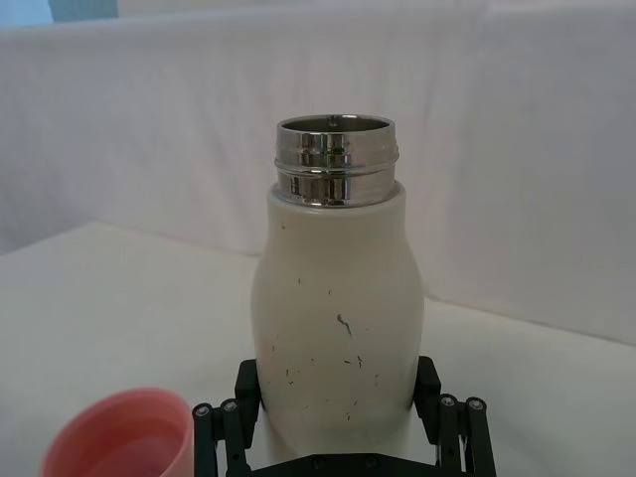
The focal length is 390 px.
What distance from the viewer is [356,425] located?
0.463 ft

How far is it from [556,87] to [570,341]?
22.5 cm

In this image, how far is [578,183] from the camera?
1.067 feet

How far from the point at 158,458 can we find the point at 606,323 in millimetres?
392

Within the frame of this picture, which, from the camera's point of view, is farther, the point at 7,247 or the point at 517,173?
the point at 7,247

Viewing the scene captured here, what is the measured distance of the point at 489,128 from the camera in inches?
13.34

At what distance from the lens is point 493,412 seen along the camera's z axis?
0.292 m

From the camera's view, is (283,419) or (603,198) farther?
(603,198)

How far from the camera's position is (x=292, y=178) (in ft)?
0.381

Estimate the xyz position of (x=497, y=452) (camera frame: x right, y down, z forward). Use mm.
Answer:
(119, 141, 262)

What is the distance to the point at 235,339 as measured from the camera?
38.0cm

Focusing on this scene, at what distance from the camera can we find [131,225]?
63.4 centimetres

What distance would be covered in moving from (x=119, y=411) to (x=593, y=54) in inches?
15.48

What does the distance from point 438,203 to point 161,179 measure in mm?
384

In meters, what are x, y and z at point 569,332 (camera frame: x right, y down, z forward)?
(0.238, 0.084, 0.372)

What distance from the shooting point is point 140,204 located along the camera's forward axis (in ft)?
1.963

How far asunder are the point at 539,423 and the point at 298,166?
28.1 cm

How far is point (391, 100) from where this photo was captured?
36.6cm

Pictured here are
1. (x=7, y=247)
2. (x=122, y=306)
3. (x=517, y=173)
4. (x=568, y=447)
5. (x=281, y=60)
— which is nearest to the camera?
(x=568, y=447)

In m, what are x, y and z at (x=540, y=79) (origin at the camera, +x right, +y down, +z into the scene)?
(0.173, -0.131, 0.307)

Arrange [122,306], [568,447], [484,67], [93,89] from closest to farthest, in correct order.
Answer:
[568,447], [484,67], [122,306], [93,89]

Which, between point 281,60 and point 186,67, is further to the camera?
point 186,67

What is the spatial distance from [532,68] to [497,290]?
0.689 ft
